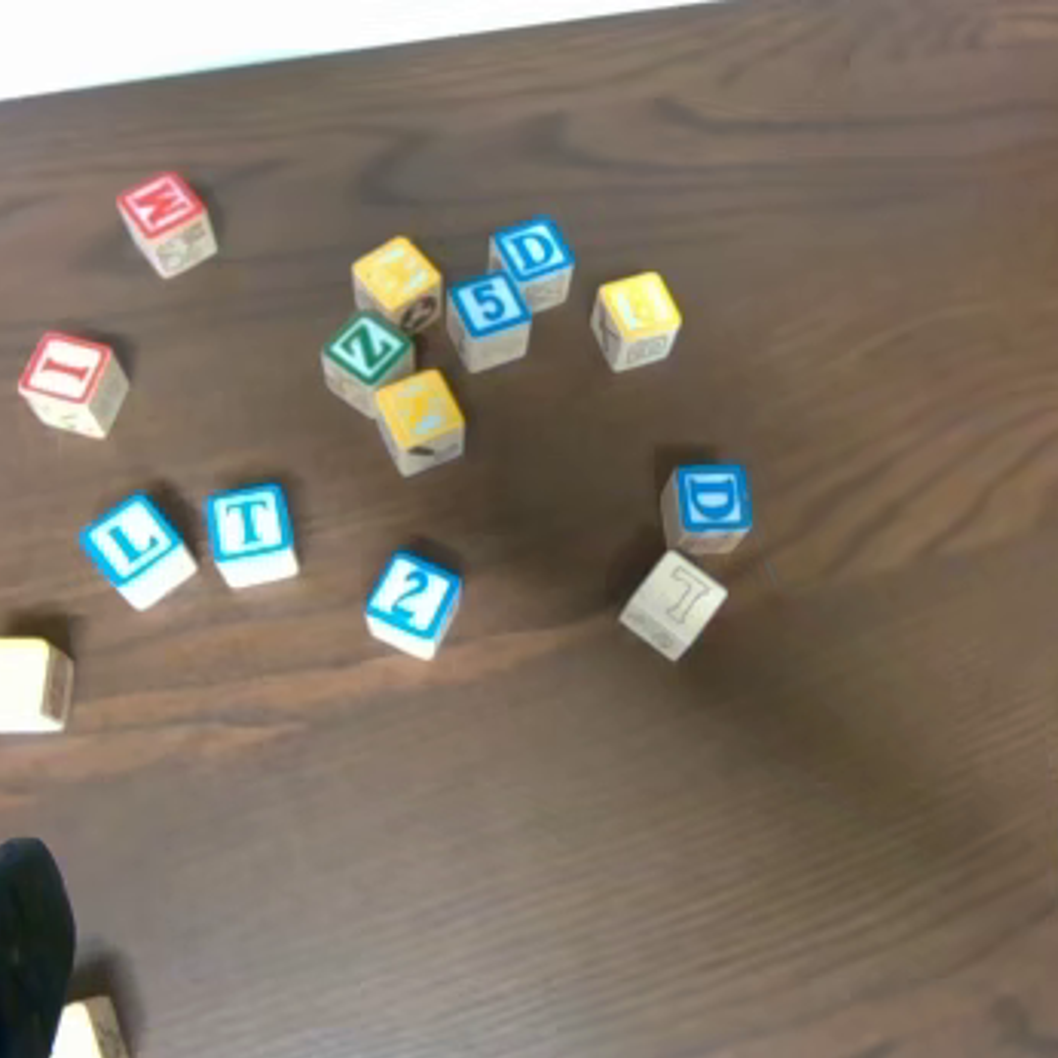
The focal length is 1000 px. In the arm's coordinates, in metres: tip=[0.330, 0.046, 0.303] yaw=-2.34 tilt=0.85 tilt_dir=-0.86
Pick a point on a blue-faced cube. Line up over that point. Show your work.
Blue-faced cube: at (139, 551)
Going straight down, the gripper lands at: (468, 962)
Error right in the image ≈ -0.136 m
Error up in the image ≈ 0.147 m
Image right, in the arm's axes = (cos(yaw), sin(yaw)) = (cos(-2.34), sin(-2.34)) = (-0.696, -0.718)
Image up, in the arm's axes = (-sin(yaw), cos(yaw)) = (0.718, -0.696)
Move = error right × image right + error up × image up = -0.136 × (-0.696, -0.718) + 0.147 × (0.718, -0.696) = (0.200, -0.005) m
Goal = tip + move = (0.330, 0.046) + (0.200, -0.005) = (0.530, 0.041) m
Distance to move = √(0.200² + (-0.005)²) = 0.200 m
Lined up to begin with (within 0.02 m)? 0.200 ≥ 0.02, so no
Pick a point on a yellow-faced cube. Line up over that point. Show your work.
Yellow-faced cube: at (634, 319)
Going straight down, the gripper lands at: (468, 962)
Error right in the image ≈ 0.065 m
Error up in the image ≈ 0.271 m
Image right, in the arm's axes = (cos(yaw), sin(yaw)) = (cos(-2.34), sin(-2.34)) = (-0.696, -0.718)
Image up, in the arm's axes = (-sin(yaw), cos(yaw)) = (0.718, -0.696)
Move = error right × image right + error up × image up = 0.065 × (-0.696, -0.718) + 0.271 × (0.718, -0.696) = (0.149, -0.235) m
Goal = tip + move = (0.330, 0.046) + (0.149, -0.235) = (0.479, -0.189) m
Distance to move = √(0.149² + (-0.235)²) = 0.278 m
Lined up to begin with (within 0.02 m)? 0.278 ≥ 0.02, so no
